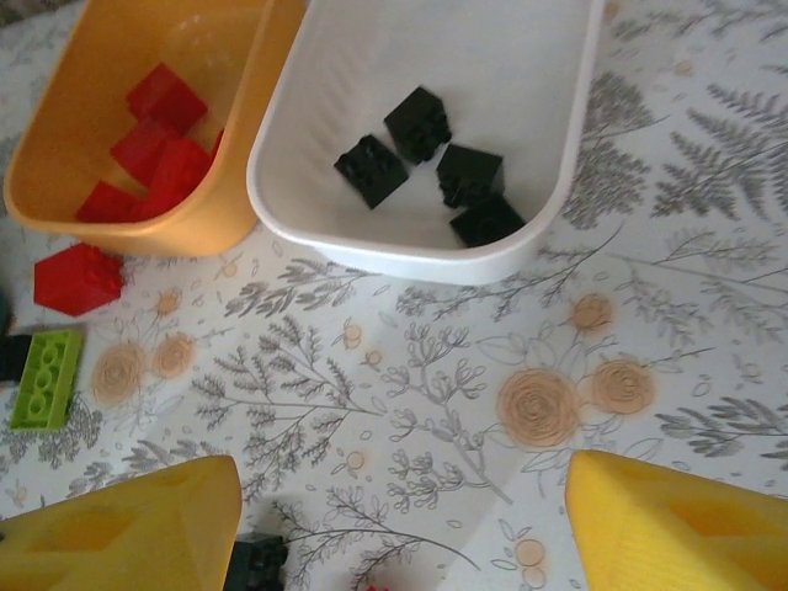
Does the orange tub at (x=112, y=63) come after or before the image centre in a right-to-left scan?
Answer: after
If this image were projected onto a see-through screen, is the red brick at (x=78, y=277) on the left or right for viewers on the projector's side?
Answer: left
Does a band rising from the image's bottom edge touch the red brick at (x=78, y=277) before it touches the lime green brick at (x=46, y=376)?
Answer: no
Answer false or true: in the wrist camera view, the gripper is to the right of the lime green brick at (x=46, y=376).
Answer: true
